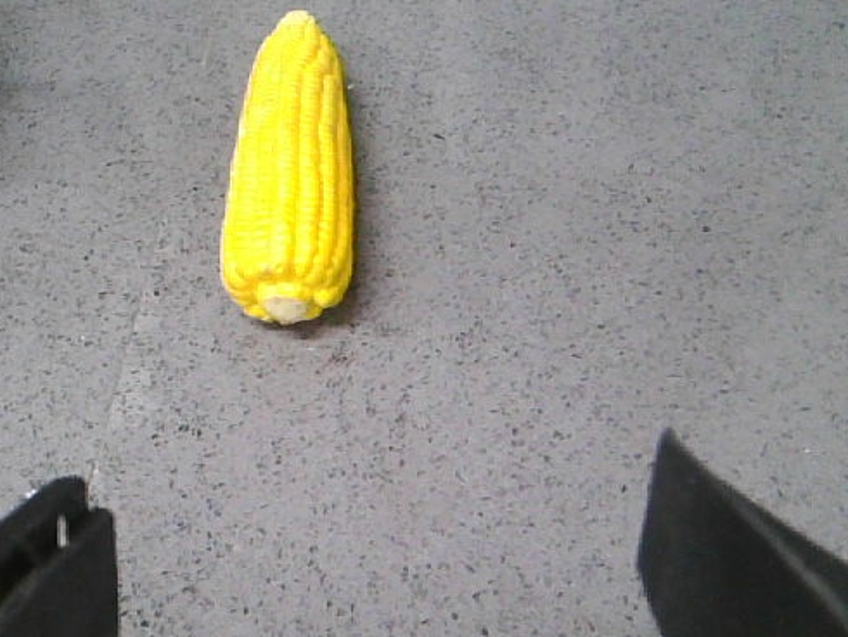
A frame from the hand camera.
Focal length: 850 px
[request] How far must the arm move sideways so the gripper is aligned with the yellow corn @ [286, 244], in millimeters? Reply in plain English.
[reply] 30 mm to the left, roughly.
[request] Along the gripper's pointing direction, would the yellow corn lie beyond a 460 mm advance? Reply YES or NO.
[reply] NO.
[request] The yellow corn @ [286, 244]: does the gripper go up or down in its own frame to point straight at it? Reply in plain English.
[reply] Shift down.
